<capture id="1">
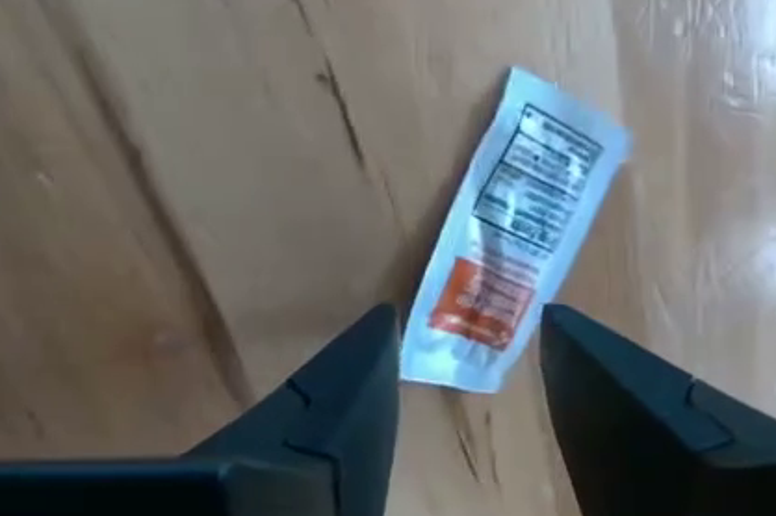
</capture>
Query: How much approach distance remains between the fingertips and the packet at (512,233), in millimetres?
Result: It's 18 mm.
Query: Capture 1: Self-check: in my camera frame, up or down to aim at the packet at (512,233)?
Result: It's up.
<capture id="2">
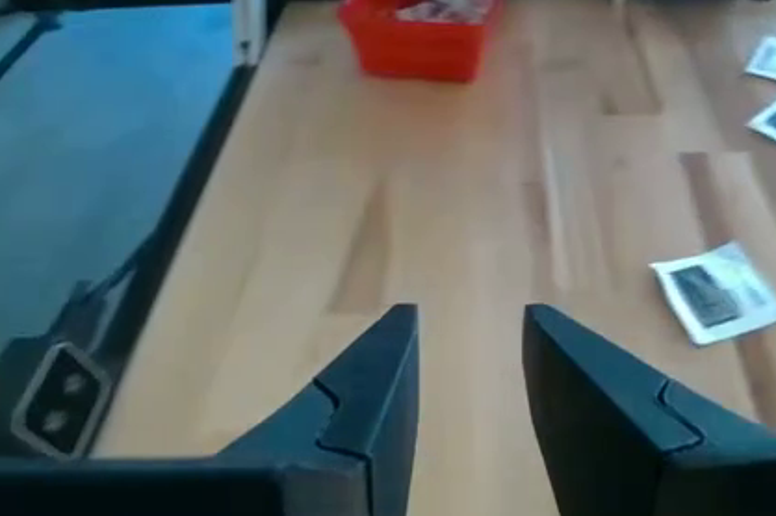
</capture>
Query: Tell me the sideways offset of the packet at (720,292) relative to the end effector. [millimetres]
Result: My estimate is 152 mm to the right.
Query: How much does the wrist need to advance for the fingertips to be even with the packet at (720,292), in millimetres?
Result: That'd be 197 mm.
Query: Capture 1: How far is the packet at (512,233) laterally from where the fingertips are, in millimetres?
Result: 8 mm to the right, more or less.
